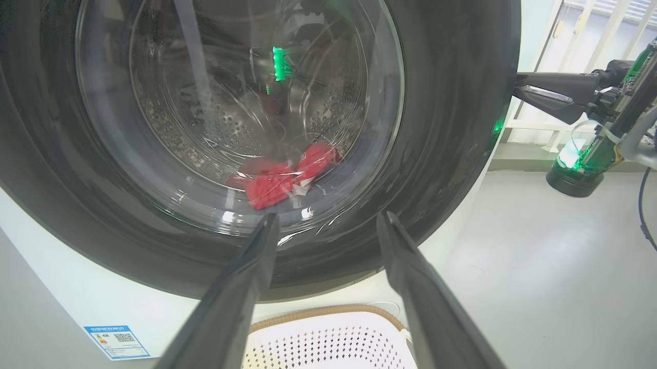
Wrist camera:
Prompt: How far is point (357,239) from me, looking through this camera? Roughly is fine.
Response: 12 in

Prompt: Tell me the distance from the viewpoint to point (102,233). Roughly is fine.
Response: 10 in

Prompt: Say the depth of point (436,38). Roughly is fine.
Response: 8 in

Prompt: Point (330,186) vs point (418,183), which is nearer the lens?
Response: point (418,183)

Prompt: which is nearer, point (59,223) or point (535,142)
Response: point (59,223)

